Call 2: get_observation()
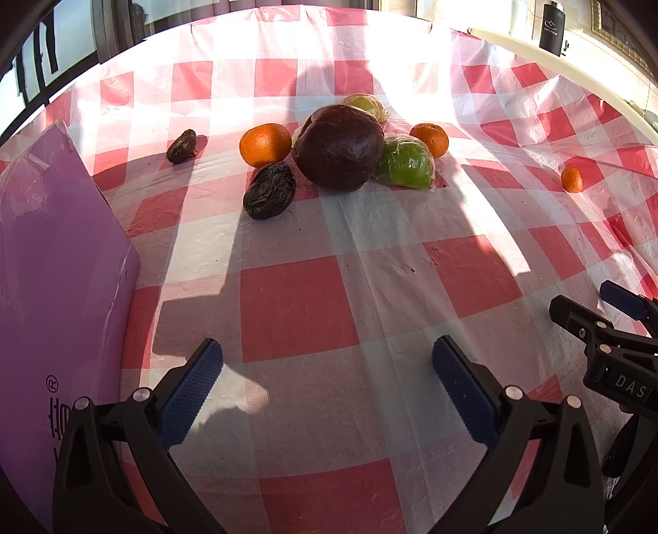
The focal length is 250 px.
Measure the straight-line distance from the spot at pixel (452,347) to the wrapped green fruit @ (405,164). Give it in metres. 0.140 m
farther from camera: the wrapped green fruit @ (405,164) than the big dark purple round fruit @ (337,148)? yep
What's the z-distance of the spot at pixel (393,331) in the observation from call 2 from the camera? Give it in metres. 0.121 m
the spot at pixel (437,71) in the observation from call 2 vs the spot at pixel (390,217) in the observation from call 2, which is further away the spot at pixel (437,71) in the observation from call 2
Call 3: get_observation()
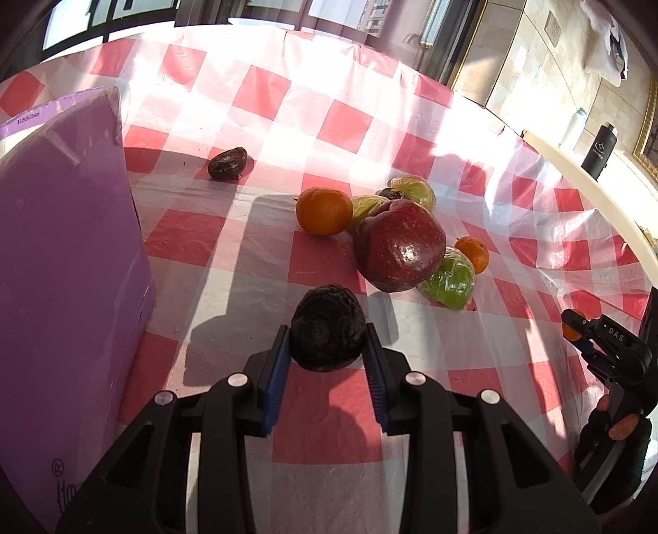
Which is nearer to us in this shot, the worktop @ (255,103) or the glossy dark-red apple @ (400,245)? the glossy dark-red apple
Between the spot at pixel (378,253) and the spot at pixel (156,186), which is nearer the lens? the spot at pixel (378,253)
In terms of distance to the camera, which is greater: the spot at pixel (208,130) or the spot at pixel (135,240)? the spot at pixel (208,130)
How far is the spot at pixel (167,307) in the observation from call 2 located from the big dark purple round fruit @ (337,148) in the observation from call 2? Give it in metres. 0.145 m
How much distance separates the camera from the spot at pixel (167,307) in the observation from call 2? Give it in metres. 0.128 m
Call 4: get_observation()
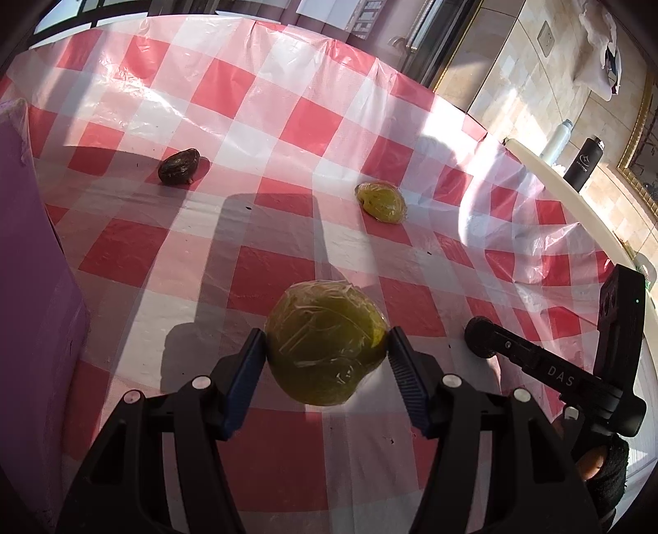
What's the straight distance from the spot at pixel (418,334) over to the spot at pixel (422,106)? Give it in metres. 0.266 m
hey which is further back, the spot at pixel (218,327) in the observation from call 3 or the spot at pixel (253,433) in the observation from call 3 the spot at pixel (218,327) in the observation from call 3
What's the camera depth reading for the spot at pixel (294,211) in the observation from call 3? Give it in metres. 0.225 m
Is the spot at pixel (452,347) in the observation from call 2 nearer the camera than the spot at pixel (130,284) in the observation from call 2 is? yep
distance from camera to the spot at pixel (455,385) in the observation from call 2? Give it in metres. 0.085 m
